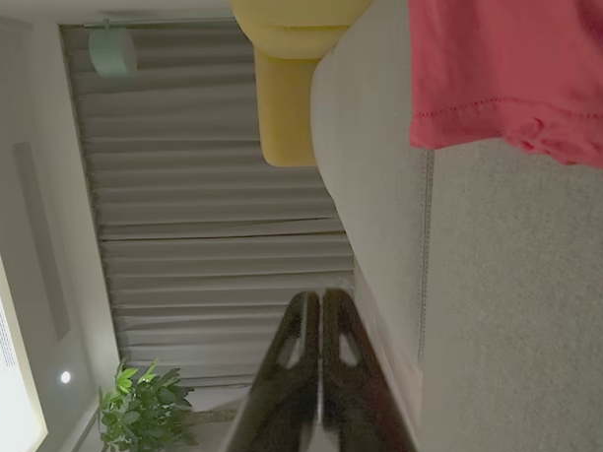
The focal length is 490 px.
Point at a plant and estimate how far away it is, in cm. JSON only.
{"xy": [146, 404], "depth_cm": 343.5}
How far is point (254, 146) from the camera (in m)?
3.668
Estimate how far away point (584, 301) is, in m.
0.181
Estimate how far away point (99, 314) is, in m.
4.016
